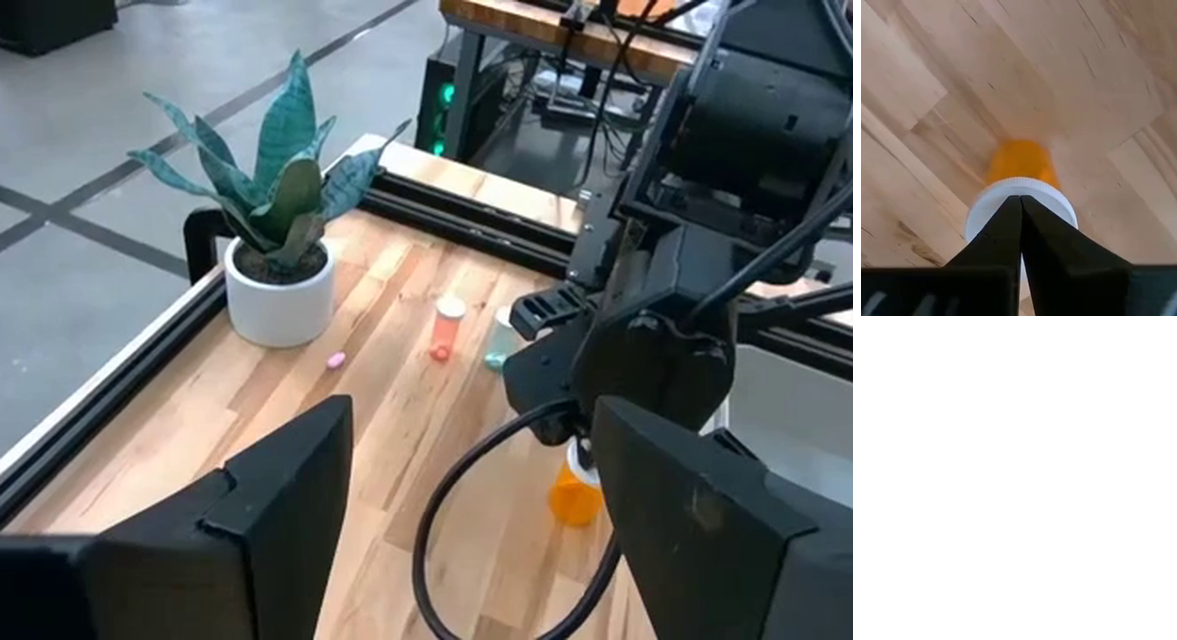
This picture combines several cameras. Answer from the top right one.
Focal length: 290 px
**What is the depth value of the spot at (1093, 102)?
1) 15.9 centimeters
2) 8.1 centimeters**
1) 15.9 centimeters

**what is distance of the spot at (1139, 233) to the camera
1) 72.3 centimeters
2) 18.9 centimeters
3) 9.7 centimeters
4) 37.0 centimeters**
2) 18.9 centimeters

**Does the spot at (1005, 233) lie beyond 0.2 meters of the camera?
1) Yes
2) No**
2) No

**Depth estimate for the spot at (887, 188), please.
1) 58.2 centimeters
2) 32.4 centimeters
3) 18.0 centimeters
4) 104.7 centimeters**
3) 18.0 centimeters

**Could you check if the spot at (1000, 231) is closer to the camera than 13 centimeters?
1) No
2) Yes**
2) Yes

